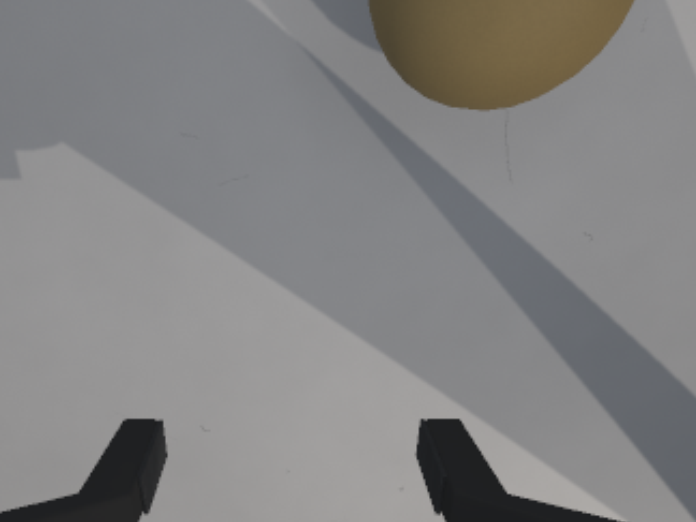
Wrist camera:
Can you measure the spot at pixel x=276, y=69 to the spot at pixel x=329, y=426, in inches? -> ~5.5 inches
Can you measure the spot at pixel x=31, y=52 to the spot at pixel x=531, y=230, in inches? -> ~7.1 inches
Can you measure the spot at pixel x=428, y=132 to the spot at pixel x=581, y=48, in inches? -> ~2.4 inches
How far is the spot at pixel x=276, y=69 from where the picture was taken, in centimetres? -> ~16.9 centimetres
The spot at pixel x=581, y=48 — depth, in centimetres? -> ~12.5 centimetres
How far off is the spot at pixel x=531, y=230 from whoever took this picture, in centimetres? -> ~19.6 centimetres
